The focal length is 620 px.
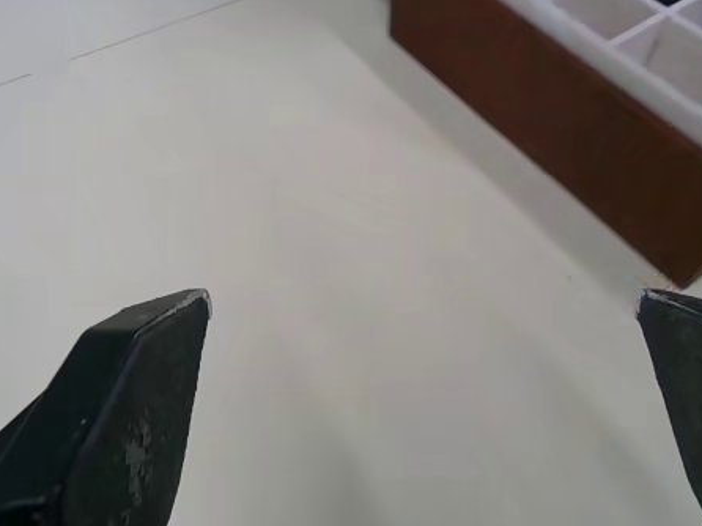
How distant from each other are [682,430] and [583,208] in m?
0.15

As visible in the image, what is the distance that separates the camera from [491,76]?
236 mm

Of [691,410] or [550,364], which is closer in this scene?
[691,410]

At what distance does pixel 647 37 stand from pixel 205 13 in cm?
20.1

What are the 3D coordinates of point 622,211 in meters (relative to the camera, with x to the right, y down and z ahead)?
(0.094, -0.018, 0.212)

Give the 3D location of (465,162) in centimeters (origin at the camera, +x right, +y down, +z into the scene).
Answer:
(4.5, -3.9, 24.2)

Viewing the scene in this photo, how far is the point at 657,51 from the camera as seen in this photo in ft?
0.82

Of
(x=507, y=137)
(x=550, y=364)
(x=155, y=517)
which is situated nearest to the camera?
(x=155, y=517)

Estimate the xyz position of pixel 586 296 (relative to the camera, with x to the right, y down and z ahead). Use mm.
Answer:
(79, 11, 207)

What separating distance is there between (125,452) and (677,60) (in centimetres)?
25.9

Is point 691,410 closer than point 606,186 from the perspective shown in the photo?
Yes

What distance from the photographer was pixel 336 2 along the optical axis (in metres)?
0.30

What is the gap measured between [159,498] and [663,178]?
0.574 feet

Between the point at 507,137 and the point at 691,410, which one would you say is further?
the point at 507,137

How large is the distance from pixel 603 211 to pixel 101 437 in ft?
0.65

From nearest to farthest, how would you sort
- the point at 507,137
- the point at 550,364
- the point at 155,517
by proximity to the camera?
the point at 155,517 < the point at 550,364 < the point at 507,137

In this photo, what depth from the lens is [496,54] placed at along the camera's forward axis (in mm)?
228

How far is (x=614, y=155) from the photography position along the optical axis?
0.20m

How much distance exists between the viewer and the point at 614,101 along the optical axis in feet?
0.63

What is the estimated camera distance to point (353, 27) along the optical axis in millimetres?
291

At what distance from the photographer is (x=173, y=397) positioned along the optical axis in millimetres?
84

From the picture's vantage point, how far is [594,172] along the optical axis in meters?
0.21
